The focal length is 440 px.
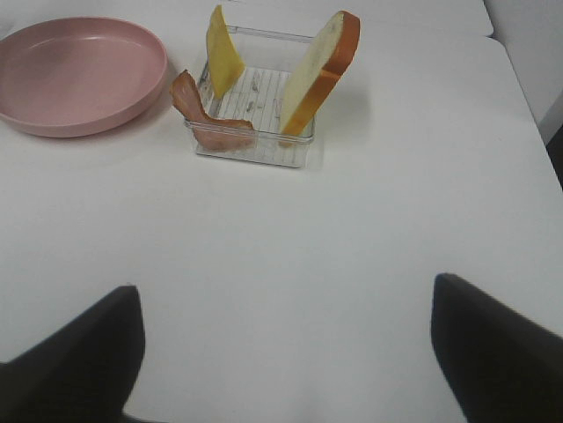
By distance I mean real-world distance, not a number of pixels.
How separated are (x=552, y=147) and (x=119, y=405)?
0.59 metres

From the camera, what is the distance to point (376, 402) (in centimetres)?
33.0

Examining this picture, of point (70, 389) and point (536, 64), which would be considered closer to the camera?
point (70, 389)

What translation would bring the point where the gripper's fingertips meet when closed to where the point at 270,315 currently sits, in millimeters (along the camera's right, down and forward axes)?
(-10, 68, 246)

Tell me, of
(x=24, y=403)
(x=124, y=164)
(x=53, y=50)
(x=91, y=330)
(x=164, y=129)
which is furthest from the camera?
(x=53, y=50)

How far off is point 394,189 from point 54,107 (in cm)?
38.7

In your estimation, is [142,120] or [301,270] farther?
[142,120]

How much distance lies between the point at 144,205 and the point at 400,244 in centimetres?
24.9

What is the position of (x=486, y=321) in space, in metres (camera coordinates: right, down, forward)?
(0.043, 0.026, 0.093)

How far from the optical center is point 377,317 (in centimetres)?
37.2

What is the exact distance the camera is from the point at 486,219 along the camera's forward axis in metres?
0.45

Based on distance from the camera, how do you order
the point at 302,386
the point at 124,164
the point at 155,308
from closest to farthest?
the point at 302,386 → the point at 155,308 → the point at 124,164

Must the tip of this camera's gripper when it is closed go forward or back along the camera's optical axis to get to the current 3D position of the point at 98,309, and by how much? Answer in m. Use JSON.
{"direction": "back", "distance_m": 0.020}

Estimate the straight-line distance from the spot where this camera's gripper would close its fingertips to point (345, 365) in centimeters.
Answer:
25.1

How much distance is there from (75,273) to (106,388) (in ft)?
1.03

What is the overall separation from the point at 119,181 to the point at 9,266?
0.12 meters

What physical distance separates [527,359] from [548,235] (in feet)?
1.39

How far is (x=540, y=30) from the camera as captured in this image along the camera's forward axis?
55.9cm

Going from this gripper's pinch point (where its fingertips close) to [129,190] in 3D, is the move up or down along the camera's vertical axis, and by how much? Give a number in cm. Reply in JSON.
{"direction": "up", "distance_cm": 3.6}

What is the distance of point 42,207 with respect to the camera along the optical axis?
1.372 feet

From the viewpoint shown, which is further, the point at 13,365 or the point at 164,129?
the point at 164,129

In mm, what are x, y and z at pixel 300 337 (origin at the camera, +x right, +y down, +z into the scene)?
(15, 114, 356)

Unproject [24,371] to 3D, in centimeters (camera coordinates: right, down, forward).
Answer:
(-4.5, 3.0, 7.7)

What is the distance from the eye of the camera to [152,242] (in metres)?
0.40

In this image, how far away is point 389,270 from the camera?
40.1cm

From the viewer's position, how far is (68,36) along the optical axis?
0.57m

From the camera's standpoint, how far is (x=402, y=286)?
39.2 centimetres
